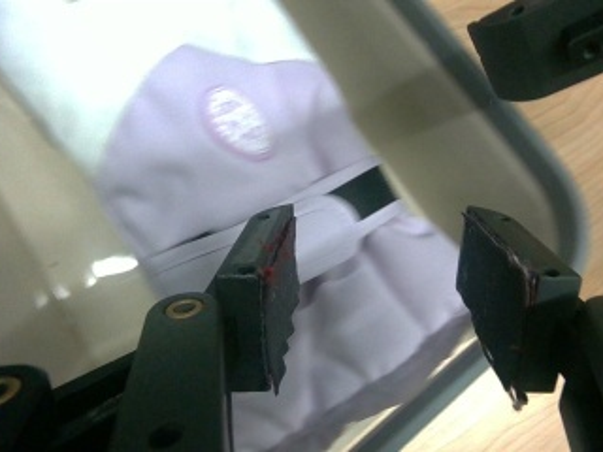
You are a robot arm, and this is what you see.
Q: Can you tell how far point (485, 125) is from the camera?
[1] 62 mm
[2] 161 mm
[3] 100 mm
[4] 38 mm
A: 2
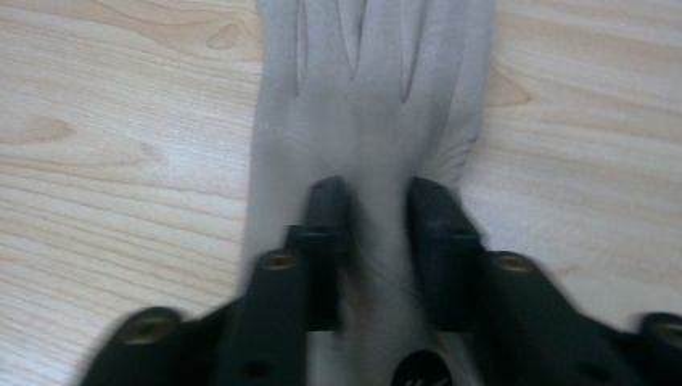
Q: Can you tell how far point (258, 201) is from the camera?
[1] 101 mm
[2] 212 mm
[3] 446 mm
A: 1
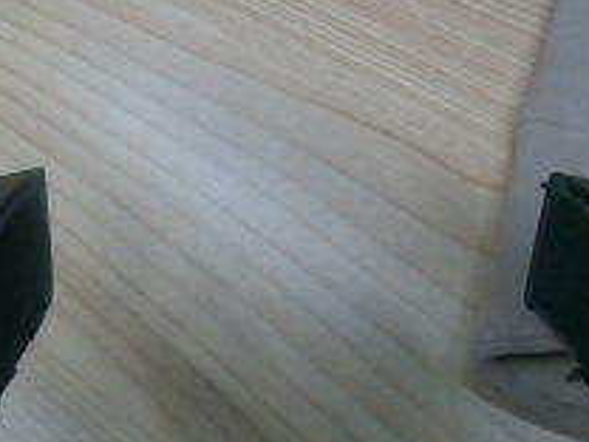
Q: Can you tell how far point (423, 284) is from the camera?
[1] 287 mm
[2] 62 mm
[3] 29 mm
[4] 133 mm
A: 4
